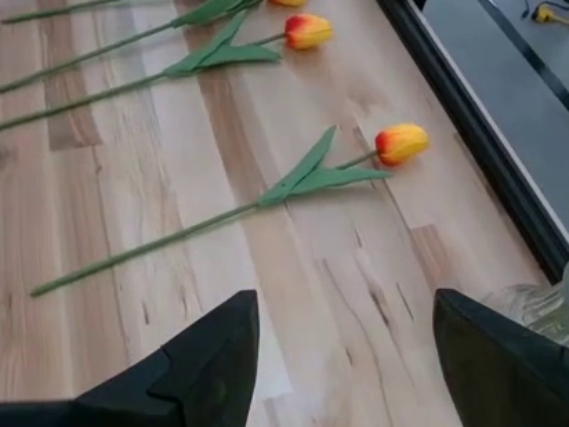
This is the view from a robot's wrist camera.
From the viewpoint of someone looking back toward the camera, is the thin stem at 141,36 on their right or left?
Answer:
Right.
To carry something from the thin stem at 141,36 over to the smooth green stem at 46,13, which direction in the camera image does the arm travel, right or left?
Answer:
Left.
